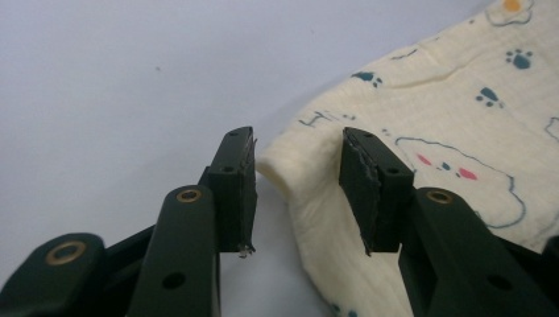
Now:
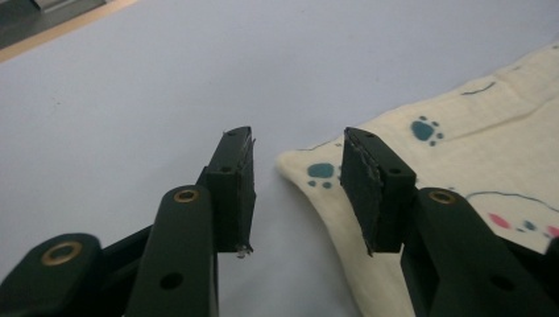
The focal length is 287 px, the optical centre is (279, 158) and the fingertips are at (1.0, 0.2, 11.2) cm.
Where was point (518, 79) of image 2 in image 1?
[436, 48]
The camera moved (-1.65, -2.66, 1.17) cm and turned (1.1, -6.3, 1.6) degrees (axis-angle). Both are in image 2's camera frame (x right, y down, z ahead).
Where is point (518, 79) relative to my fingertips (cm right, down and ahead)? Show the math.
Match in image 1: (436, 48)
Lens distortion: small
Without the rotation = (436, 48) rotated by (-1.1, 6.3, -1.6) degrees = (475, 42)
Shift in x = 475 − 518 = -43 px
Pixels from centre = 475 − 279 = 196 px
Depth = (focal length × move right − pixels from centre × move ahead) / shift = (287 × (-1.65) − 196 × 1.17) / (-43) = (-473.55 − 229.32) / (-43) = -702.87 / (-43) = 16.3 cm
Right of the camera = (x − centre x) × depth / focal length = (518 − 279) × 16.3 / 287 = 13.6 cm
Down from the camera = (y − centre y) × depth / focal length = (79 − 158) × 16.3 / 287 = -4.5 cm
Offset = (right, down, depth) − fingertips = (13.6, -4.5, 16.3) − (1.0, 0.2, 11.2) = (12.6, -4.7, 5.1) cm
Between the fingers? no
